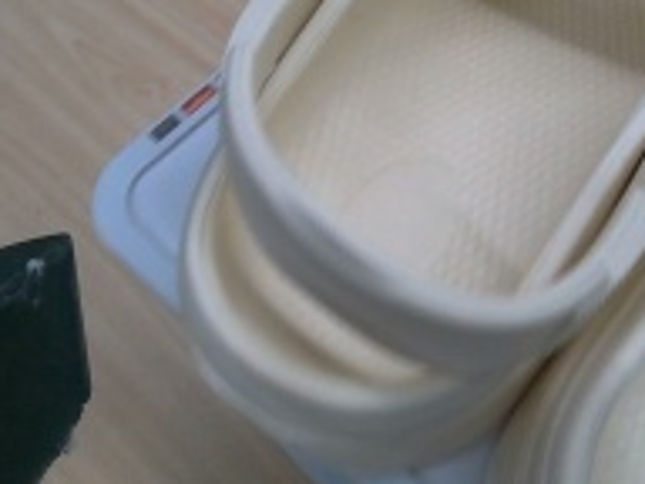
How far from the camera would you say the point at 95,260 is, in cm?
39.2 centimeters
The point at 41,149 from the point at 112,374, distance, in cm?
14.2 centimeters
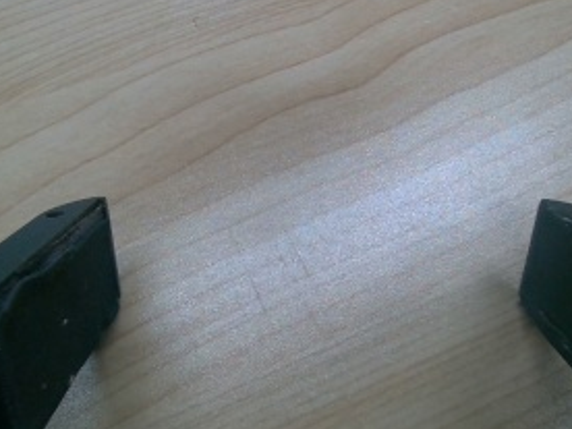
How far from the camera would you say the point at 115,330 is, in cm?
10.0 centimeters
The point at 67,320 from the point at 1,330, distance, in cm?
1.6 centimeters
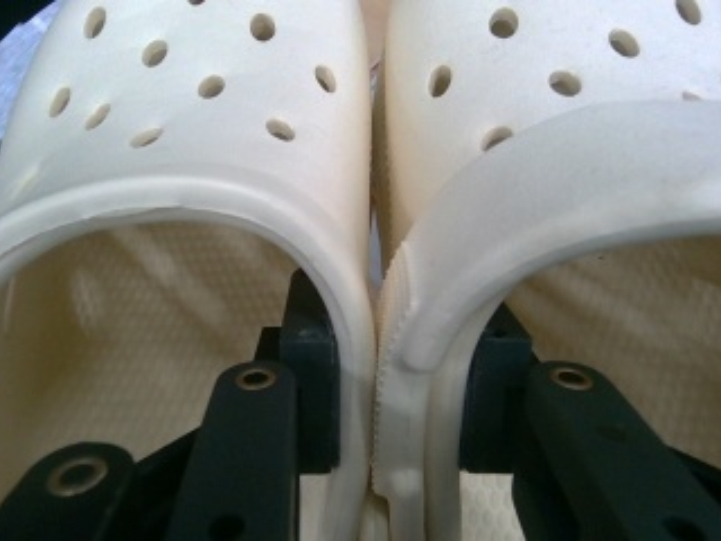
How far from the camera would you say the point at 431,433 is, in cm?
7.8 centimeters
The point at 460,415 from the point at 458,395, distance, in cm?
0.4 centimeters
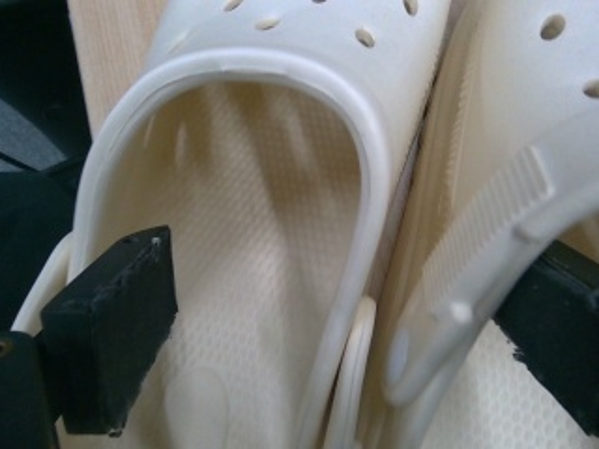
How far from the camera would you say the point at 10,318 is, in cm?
19.6 centimeters
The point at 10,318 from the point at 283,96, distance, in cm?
17.1 centimeters
